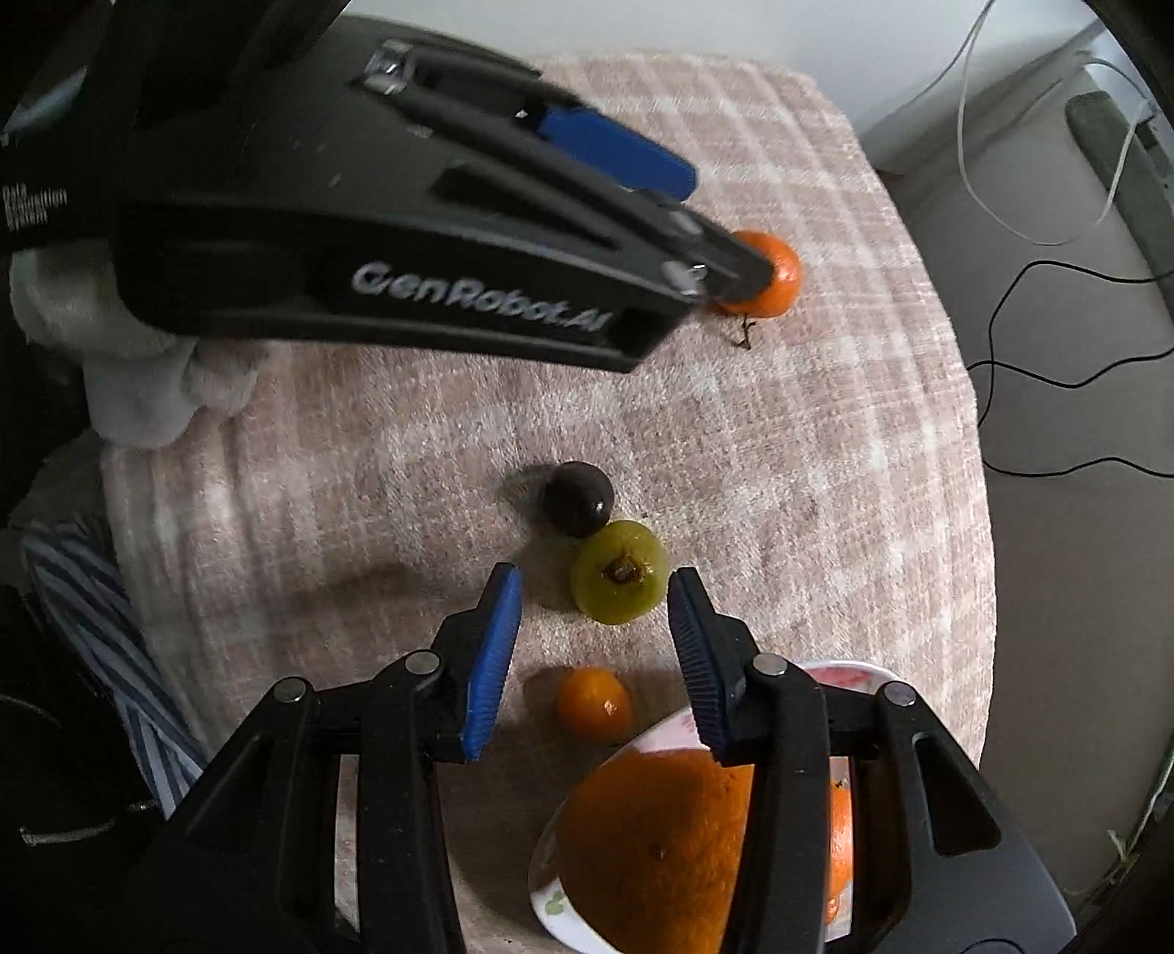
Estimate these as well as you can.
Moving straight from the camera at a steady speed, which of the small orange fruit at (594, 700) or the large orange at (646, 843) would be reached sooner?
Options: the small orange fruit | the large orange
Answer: the large orange
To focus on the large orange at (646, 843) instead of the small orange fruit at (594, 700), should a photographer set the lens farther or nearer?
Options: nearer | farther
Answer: nearer
